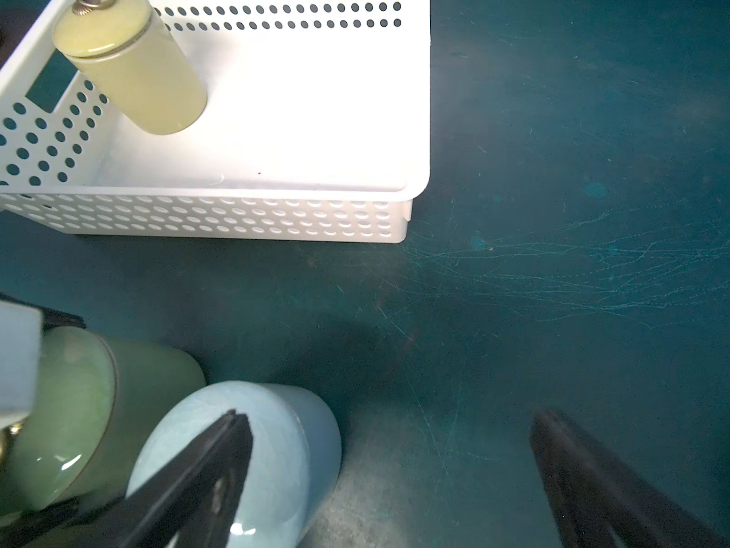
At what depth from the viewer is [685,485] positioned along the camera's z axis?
0.632ft

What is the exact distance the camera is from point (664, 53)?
0.317 meters

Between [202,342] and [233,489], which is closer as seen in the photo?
[233,489]

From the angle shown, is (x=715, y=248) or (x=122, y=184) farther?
(x=122, y=184)

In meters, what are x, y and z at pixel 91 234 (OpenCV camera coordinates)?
(-0.250, -0.035, 0.297)

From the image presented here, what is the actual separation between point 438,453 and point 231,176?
0.291 metres

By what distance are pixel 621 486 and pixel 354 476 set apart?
0.608ft

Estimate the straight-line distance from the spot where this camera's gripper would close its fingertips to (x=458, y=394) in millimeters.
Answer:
148

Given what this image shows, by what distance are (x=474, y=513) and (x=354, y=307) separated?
0.505 feet

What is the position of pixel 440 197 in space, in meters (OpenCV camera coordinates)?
(0.071, -0.067, 0.278)

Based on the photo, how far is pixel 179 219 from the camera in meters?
0.255

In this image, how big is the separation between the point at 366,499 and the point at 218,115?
0.360m

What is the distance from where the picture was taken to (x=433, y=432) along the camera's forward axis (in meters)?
0.219

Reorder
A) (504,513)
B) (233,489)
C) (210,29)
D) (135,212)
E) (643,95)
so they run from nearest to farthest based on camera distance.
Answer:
1. (233,489)
2. (504,513)
3. (135,212)
4. (643,95)
5. (210,29)

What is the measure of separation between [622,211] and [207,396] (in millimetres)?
341

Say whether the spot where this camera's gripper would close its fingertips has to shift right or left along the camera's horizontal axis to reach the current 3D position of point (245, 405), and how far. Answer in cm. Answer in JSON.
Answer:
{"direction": "left", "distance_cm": 6.1}

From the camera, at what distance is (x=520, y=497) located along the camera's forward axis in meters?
0.202

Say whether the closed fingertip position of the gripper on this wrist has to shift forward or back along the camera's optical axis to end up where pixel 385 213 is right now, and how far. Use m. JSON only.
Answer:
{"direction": "forward", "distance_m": 0.117}

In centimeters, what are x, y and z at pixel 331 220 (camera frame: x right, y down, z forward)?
(-2.4, -3.8, 23.0)

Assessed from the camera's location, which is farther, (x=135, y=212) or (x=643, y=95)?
(x=643, y=95)

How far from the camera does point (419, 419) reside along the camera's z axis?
0.732ft

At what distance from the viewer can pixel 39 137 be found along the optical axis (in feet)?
0.898

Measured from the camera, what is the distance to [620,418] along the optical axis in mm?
209

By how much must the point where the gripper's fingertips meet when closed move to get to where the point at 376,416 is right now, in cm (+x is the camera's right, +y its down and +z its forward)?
(0.2, 4.9, 13.0)

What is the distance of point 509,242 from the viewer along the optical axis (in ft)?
0.847

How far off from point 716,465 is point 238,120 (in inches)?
18.83

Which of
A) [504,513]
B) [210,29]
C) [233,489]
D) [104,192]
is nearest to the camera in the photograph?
[233,489]
